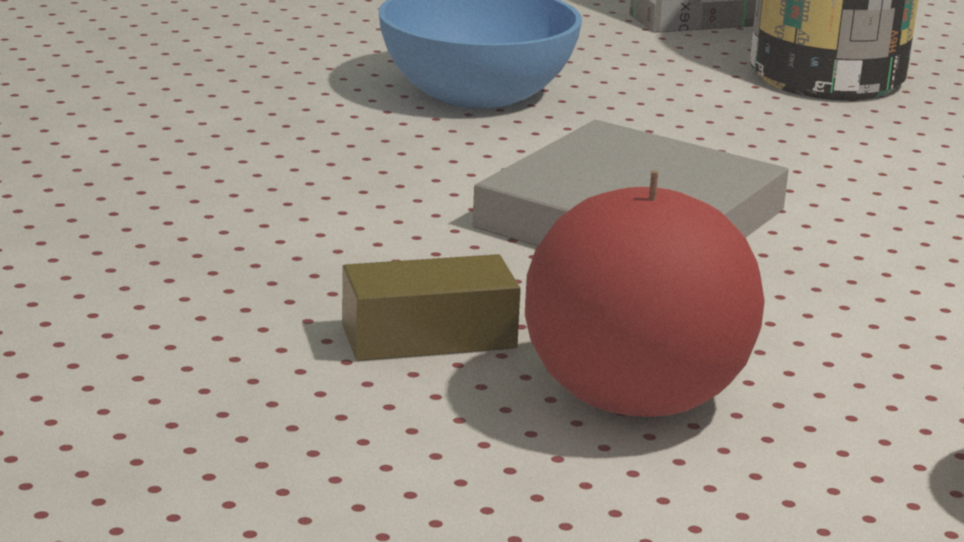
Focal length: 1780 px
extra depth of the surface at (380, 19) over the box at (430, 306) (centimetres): 24.7
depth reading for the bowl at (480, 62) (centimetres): 86.6
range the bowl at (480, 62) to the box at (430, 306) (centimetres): 24.6
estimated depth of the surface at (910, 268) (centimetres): 74.8
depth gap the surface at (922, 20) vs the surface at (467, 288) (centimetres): 43.0
